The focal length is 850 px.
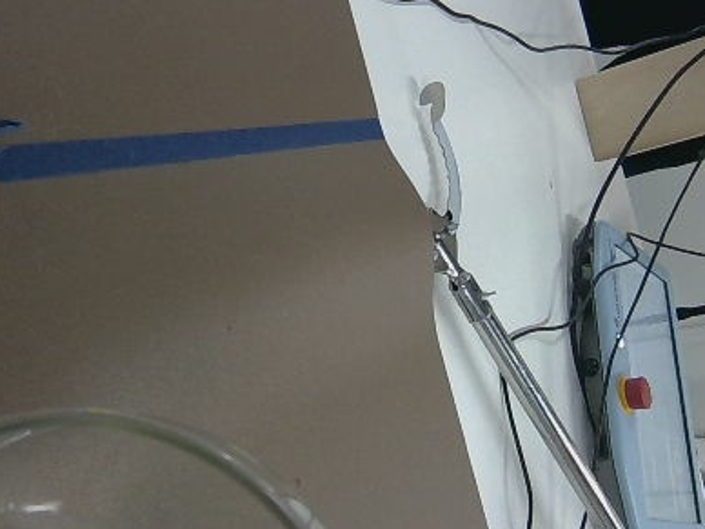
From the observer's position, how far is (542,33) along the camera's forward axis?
87.8 centimetres

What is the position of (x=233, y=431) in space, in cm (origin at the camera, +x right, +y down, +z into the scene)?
(-3.8, 5.3, 26.8)

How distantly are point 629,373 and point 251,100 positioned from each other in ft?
1.902

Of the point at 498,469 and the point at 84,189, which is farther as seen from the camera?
the point at 498,469

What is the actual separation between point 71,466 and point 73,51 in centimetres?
11.8

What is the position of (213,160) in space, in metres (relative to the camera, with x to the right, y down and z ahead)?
(-0.047, -0.035, 0.285)

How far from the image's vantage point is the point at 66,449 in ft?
0.714

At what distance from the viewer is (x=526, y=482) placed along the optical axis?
65.2 centimetres

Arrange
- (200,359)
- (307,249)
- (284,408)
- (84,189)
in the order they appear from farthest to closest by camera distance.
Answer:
1. (307,249)
2. (284,408)
3. (200,359)
4. (84,189)

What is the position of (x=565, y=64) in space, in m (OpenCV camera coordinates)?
(0.229, -0.215, 0.916)

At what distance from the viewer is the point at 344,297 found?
33.1 cm

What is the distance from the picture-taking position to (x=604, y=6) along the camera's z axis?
120.9 centimetres

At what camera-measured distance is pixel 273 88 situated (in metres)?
0.320

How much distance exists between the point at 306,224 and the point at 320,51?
0.080 metres

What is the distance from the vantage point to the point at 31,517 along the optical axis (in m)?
0.205

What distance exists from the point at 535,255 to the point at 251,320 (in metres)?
0.507

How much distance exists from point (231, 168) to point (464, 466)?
7.00 inches

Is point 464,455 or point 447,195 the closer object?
point 464,455

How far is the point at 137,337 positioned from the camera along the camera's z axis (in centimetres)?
24.4

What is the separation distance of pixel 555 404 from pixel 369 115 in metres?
0.429

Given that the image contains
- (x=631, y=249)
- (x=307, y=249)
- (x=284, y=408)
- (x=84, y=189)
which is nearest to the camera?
(x=84, y=189)

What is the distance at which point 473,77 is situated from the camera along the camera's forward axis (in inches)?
28.34

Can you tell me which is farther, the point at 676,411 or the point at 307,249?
the point at 676,411
